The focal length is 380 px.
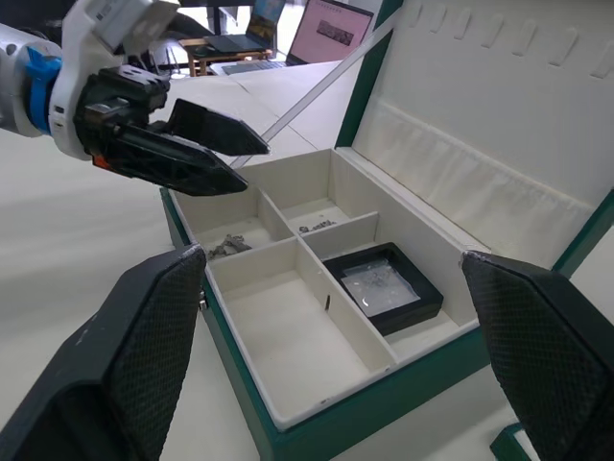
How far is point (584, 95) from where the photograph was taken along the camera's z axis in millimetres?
211

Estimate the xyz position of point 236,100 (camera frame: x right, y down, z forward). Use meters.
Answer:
(-0.117, -0.225, 0.637)

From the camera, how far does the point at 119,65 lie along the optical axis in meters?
0.230

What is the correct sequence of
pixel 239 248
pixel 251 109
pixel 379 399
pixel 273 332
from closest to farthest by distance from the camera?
1. pixel 379 399
2. pixel 273 332
3. pixel 239 248
4. pixel 251 109

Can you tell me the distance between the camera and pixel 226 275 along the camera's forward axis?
10.98 inches

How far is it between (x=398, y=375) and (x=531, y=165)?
16.1 cm

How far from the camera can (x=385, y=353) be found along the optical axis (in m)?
0.219

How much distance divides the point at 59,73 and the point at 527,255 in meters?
0.309

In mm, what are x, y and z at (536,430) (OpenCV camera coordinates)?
(45, 39, 73)

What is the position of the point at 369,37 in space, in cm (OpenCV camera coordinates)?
(5.6, -16.9, 32.3)

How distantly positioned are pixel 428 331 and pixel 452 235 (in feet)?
0.229

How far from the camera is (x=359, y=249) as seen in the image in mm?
327

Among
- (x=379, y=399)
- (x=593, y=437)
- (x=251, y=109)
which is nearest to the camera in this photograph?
(x=593, y=437)

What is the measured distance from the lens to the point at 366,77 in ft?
1.123

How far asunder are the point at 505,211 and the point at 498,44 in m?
0.113

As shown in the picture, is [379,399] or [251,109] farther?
[251,109]

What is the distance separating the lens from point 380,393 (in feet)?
0.593

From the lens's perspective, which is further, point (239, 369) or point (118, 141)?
point (118, 141)

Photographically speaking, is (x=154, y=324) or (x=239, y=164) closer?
(x=154, y=324)

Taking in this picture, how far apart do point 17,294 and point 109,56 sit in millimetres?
196

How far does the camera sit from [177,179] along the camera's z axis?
22.5 cm

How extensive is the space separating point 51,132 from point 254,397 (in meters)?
0.194

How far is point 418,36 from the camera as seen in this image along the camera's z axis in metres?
0.304
